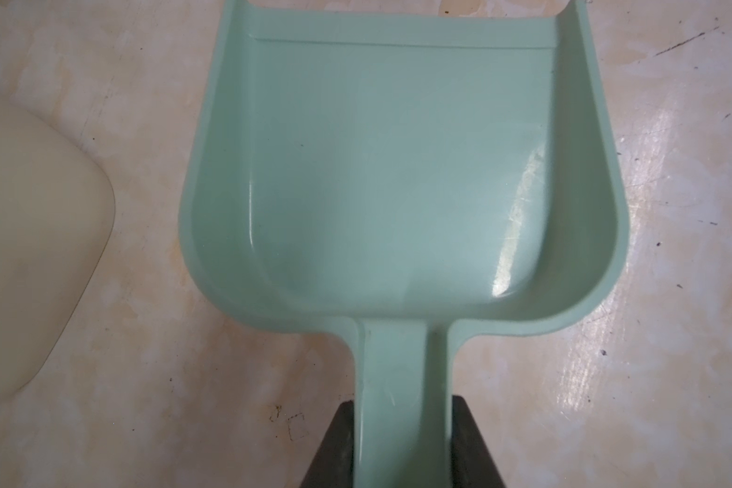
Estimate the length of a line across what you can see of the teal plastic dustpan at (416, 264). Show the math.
True span ≈ 12.6 cm
Endpoints: (184, 258), (619, 271)
Apparent span = √((619 − 184)² + (271 − 258)²) = 435 px
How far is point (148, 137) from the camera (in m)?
0.221
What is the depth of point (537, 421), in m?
0.164
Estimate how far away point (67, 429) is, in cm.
20.9
